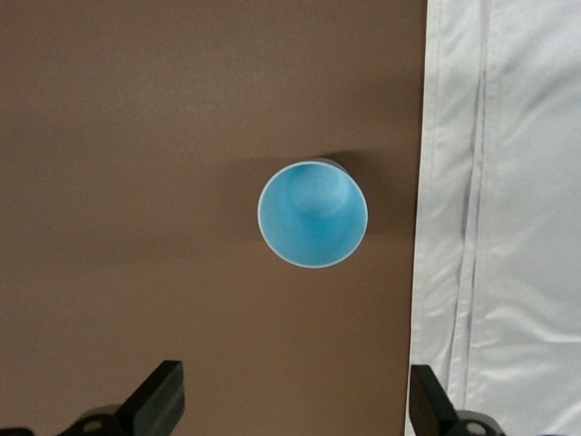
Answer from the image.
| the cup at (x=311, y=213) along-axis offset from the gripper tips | 18.8 centimetres |
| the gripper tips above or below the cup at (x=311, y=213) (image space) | below |
